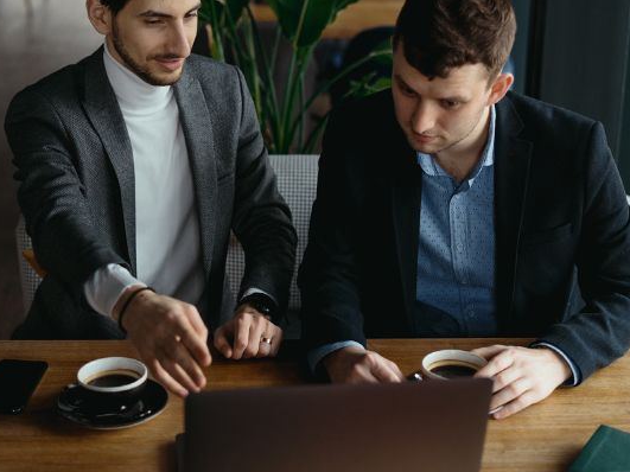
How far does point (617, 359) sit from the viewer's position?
1.67 metres

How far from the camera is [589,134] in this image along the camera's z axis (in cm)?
177

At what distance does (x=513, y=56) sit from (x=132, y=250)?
4068 millimetres

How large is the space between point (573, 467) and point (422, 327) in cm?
57

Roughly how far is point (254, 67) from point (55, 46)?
16.2ft

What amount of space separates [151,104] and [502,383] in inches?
33.1

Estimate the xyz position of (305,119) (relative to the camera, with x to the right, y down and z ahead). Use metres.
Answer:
(-0.04, -0.50, 4.54)

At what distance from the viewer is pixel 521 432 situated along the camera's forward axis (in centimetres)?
145

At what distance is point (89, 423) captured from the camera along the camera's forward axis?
1.45 meters

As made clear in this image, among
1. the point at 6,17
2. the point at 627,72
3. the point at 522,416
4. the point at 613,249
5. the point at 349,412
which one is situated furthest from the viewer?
the point at 6,17

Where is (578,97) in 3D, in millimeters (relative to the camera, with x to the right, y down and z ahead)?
(720, -378, 2911)

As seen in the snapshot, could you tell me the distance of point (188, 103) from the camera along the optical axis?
1.96m

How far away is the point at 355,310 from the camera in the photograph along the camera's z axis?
1745 mm

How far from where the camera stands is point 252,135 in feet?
6.81

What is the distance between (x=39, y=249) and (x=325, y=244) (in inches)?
18.4

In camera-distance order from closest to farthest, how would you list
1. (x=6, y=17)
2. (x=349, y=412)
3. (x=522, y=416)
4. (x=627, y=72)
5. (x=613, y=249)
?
1. (x=349, y=412)
2. (x=522, y=416)
3. (x=613, y=249)
4. (x=627, y=72)
5. (x=6, y=17)

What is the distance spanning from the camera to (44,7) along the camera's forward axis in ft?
29.0

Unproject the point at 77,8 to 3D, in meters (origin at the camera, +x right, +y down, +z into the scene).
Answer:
(-1.94, -1.86, 8.83)

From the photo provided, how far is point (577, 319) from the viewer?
1658mm

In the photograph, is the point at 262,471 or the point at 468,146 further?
the point at 468,146

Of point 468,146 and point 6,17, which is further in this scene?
point 6,17

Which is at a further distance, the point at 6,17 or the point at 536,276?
the point at 6,17

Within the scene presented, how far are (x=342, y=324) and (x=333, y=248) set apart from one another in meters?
0.20
